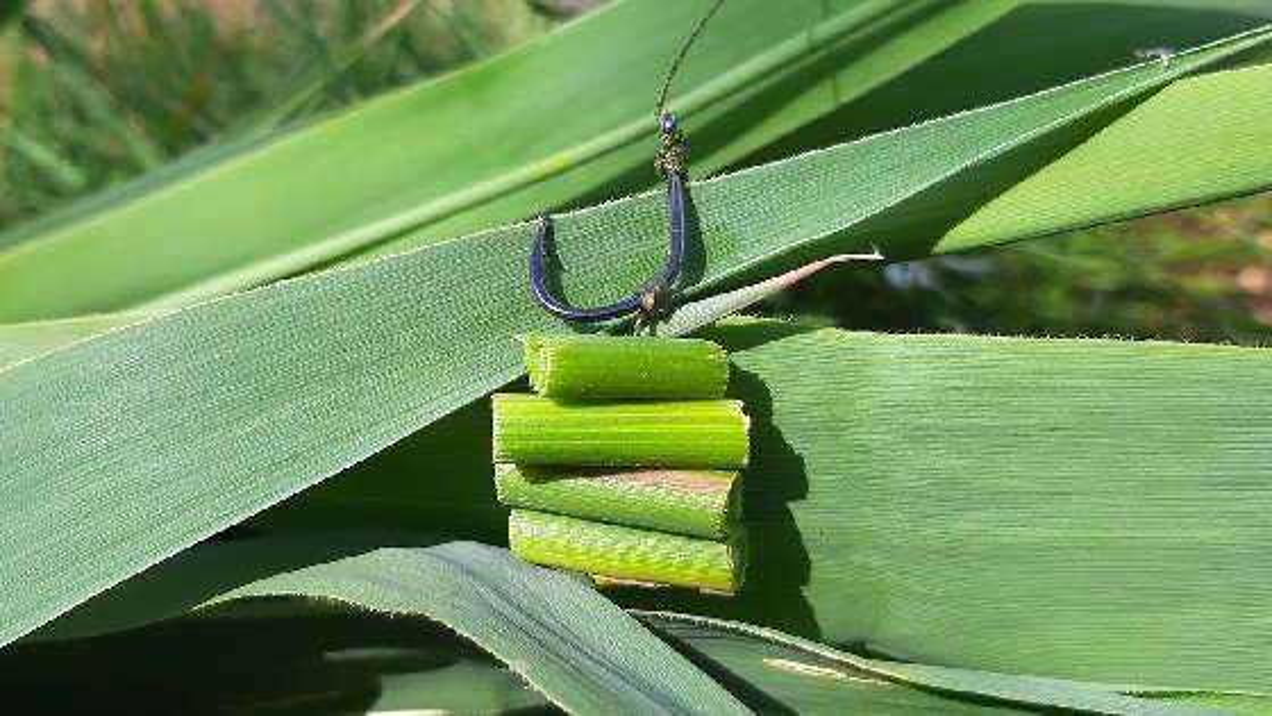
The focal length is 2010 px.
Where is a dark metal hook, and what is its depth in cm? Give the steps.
Pixel: (675, 232)
Endpoints: (564, 317), (684, 148)
Span in the image = √((684 - 564)² + (317 - 148)²) = 207 px
Actual span ≈ 2.4 cm
Depth = focal length · actual span / span in the image = 2010 · 2.4 / 207 = 23.3 cm
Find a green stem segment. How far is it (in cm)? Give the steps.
Pixel: (621, 433)
Endpoints: (496, 428), (746, 437)
Span in the image = √((746 - 496)² + (437 - 428)²) = 250 px
Actual span ≈ 2.7 cm
Depth = focal length · actual span / span in the image = 2010 · 2.7 / 250 = 21.7 cm
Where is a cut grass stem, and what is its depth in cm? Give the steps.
Pixel: (628, 496)
Endpoints: (496, 485), (739, 505)
Span in the image = √((739 - 496)² + (505 - 485)²) = 244 px
Actual span ≈ 2.7 cm
Depth = focal length · actual span / span in the image = 2010 · 2.7 / 244 = 22.2 cm
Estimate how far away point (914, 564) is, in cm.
21.9
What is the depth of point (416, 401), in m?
0.222
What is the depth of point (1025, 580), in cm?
21.7
